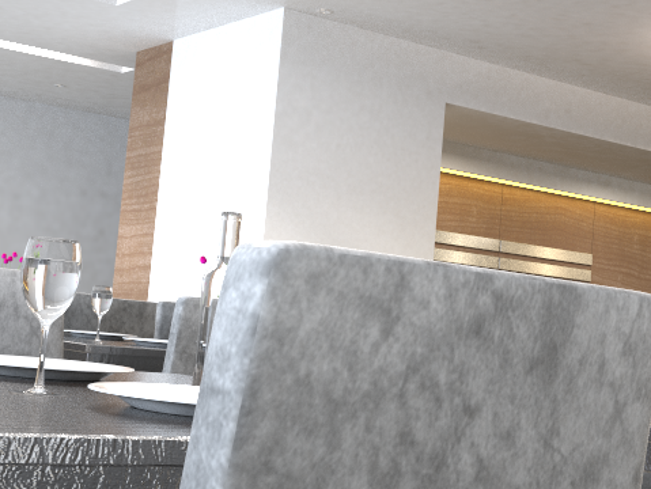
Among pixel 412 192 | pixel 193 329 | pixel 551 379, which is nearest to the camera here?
pixel 551 379

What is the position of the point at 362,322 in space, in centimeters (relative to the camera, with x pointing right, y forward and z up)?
(2, 67, -4)

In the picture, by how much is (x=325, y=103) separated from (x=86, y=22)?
171 centimetres

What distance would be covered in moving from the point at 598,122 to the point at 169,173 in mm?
2972

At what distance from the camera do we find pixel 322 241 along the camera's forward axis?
6902 millimetres

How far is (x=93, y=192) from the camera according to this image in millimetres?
10972

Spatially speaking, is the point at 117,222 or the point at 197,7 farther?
the point at 117,222

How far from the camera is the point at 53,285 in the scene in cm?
105

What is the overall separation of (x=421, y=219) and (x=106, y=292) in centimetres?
451

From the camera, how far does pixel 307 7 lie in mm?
6716

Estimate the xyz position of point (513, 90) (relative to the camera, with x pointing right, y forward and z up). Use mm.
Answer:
(1216, 7807, 1002)

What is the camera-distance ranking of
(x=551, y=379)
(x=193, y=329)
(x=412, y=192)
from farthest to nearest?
1. (x=412, y=192)
2. (x=193, y=329)
3. (x=551, y=379)

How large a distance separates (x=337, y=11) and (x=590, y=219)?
4149mm

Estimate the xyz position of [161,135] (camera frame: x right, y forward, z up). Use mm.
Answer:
(-1073, 7796, 714)

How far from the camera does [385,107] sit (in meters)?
7.18

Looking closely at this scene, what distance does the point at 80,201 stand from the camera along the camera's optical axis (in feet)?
35.8

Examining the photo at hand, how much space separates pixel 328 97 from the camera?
22.7 ft

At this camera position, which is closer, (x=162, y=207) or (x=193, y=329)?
(x=193, y=329)

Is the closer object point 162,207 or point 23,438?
point 23,438

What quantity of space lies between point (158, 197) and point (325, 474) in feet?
23.4

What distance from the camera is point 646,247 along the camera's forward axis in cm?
1054

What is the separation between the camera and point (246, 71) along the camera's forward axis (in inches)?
276

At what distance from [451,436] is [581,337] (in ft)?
0.42
